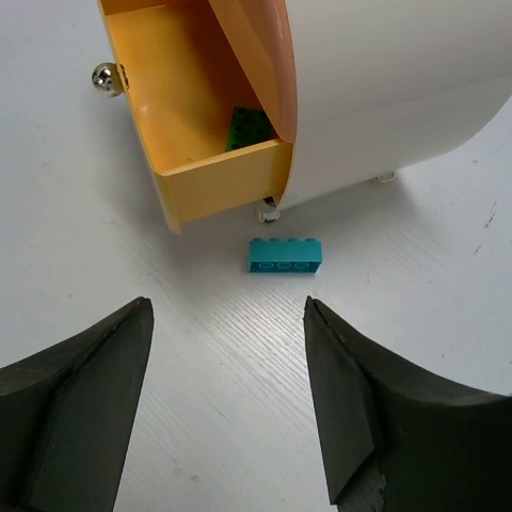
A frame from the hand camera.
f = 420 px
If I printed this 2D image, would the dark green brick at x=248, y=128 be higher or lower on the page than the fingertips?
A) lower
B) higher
B)
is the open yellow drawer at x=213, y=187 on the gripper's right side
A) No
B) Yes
A)
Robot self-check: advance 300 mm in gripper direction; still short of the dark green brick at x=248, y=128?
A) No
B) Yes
A)
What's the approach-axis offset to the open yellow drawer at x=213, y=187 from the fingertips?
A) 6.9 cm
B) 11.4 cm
B)
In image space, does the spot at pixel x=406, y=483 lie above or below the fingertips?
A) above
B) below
B)
